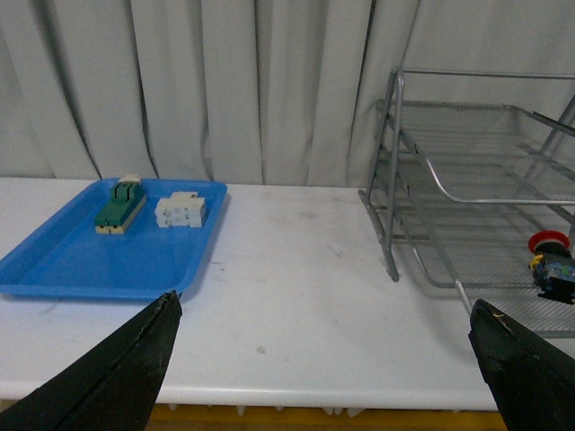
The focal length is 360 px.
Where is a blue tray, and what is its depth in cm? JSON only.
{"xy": [65, 260], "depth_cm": 54.5}
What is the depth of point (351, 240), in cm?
60.9
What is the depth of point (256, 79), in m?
0.648
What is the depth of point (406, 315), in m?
0.459
